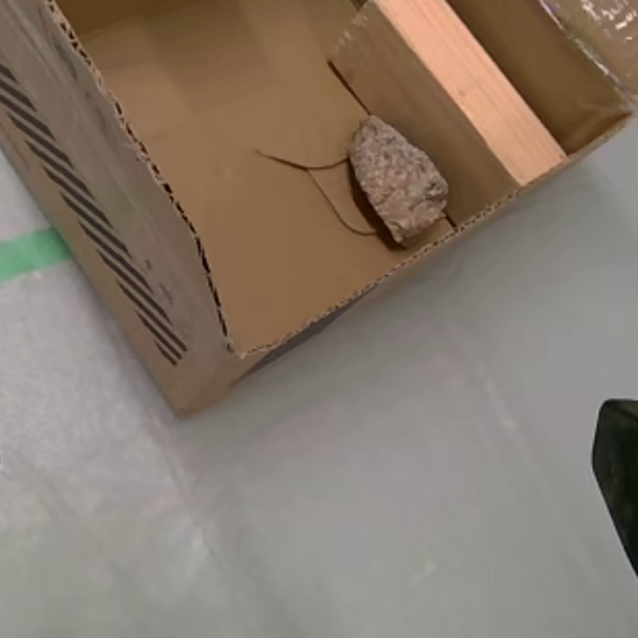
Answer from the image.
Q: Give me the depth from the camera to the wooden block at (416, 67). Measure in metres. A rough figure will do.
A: 0.42 metres
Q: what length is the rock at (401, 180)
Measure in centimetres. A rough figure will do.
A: 7 centimetres
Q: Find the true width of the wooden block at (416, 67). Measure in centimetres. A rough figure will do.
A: 6 centimetres
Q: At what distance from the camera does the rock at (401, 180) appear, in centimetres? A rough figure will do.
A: 43 centimetres
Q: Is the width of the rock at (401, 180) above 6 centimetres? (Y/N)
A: N
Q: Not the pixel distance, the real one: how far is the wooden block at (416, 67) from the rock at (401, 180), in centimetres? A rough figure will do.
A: 6 centimetres
